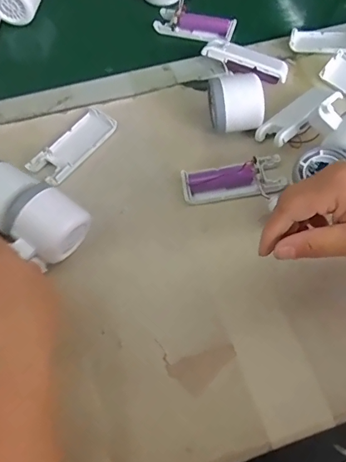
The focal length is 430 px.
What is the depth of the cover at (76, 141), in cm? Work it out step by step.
Edge pixels: (34, 173), (104, 113)
True span: about 10.2 cm
Apparent span = sqrt((104 - 34)^2 + (173 - 113)^2) = 92 px
Depth = focal length * true span / apparent span = 430 * 10.2 / 92 = 47.7 cm
